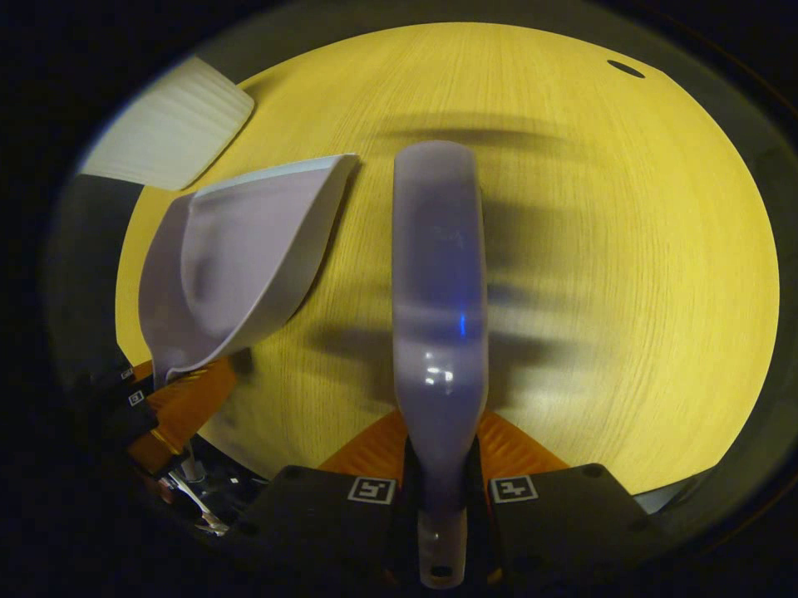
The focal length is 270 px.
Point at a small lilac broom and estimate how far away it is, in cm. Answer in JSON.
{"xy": [438, 274], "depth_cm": 8.6}
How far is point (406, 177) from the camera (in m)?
0.088
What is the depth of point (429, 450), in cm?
8.8
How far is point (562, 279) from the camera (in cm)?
12.4
